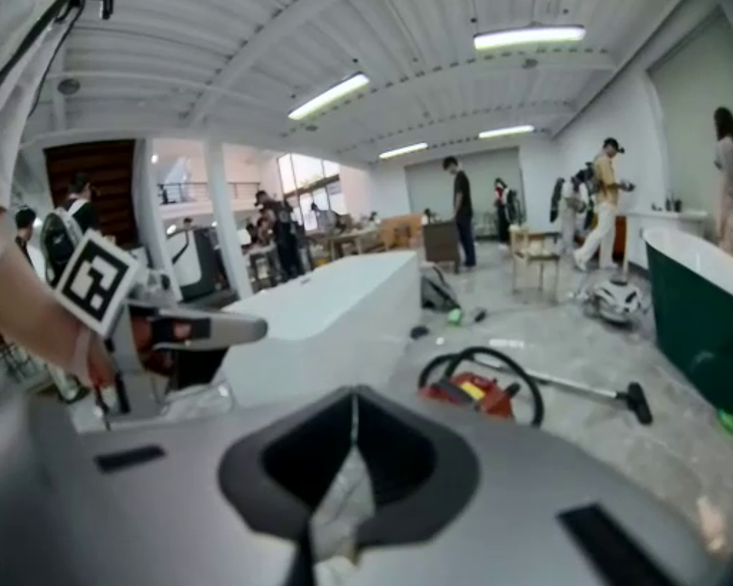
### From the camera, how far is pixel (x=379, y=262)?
About 1.635 m

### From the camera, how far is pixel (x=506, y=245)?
About 4.533 m

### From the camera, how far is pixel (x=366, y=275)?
About 1.301 m

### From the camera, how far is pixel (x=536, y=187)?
About 4.443 m

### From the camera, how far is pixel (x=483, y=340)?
About 1.382 m

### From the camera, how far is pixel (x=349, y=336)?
About 0.809 m

